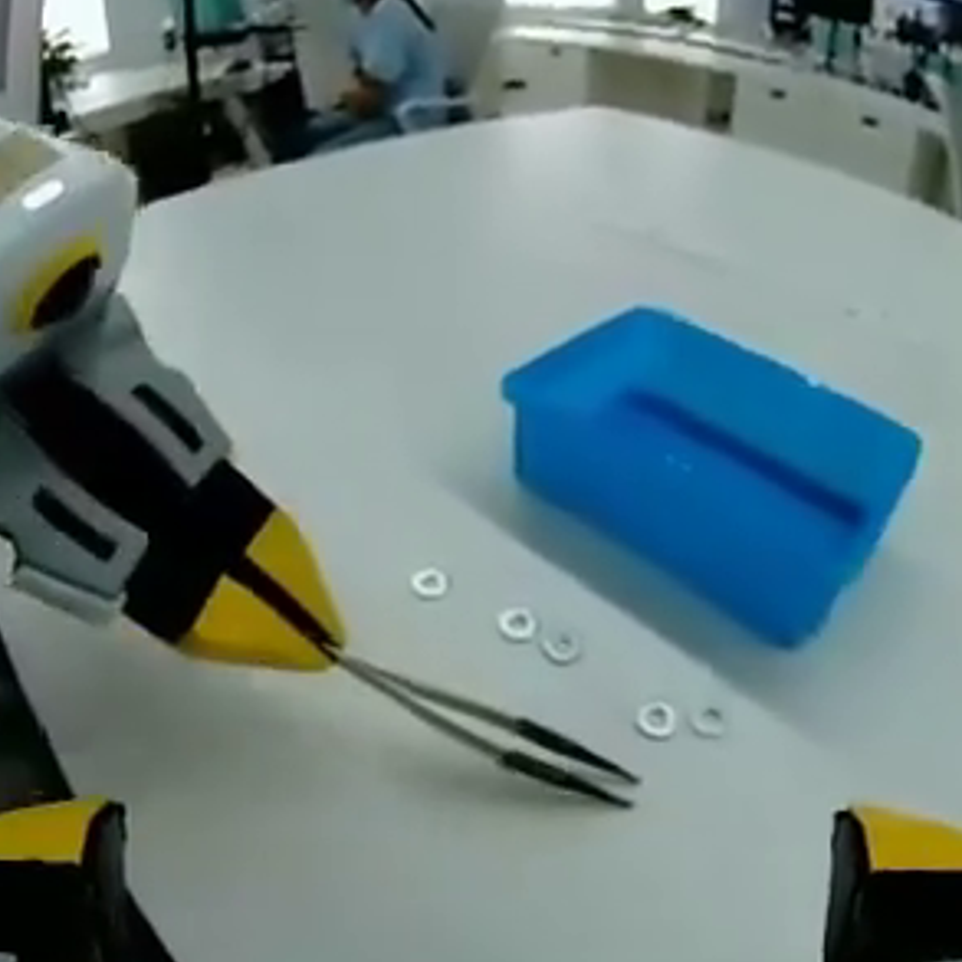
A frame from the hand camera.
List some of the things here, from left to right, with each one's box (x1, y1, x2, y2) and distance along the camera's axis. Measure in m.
gray mesh chair: [394, 92, 473, 135], 1.998 m
blue plastic bin: [502, 309, 919, 647], 0.328 m

